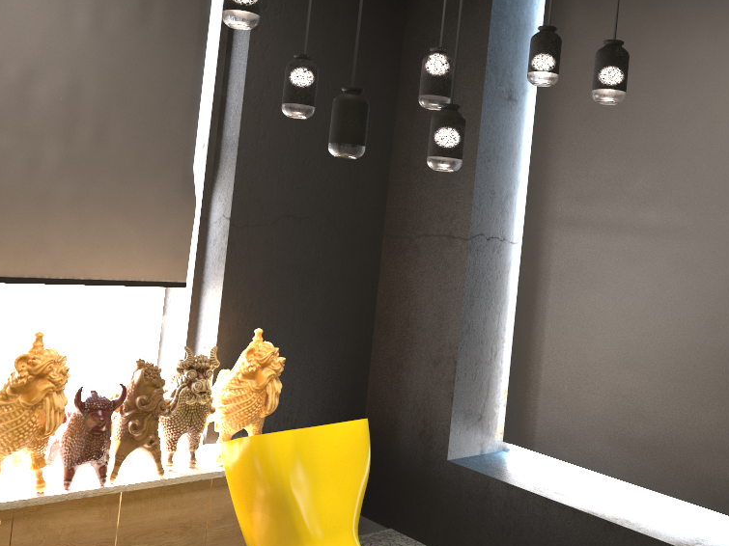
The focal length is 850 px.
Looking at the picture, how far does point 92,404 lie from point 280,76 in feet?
6.49

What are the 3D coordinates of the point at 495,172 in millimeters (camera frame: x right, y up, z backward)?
(742, 569, -4785)

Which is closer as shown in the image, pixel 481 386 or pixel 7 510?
pixel 7 510

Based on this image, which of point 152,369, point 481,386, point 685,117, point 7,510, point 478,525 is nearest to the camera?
point 7,510

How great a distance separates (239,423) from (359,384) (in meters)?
1.22

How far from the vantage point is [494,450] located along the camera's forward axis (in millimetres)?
5043

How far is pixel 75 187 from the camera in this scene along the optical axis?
4092 millimetres

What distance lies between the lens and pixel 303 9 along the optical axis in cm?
460

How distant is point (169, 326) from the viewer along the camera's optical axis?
4751mm

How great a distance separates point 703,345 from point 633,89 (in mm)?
1364

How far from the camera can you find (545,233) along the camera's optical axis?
484 centimetres

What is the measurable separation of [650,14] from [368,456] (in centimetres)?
267

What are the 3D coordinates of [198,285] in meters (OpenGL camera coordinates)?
(-0.89, -0.06, -4.62)

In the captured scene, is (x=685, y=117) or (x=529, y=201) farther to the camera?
(x=529, y=201)

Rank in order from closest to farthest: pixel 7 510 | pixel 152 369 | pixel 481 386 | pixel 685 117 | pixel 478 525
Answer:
pixel 7 510 → pixel 152 369 → pixel 685 117 → pixel 478 525 → pixel 481 386

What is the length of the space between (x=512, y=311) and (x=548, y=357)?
0.36m

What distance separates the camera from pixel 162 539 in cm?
396

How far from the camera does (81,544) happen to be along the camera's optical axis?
12.1 ft

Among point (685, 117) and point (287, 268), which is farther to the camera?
point (287, 268)

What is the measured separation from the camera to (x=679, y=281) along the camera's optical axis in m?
4.24

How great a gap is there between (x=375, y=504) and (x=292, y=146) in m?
2.16

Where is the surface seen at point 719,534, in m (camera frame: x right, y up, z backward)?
(1.61, -1.18, -4.00)

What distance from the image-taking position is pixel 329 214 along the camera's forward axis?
4.89 m
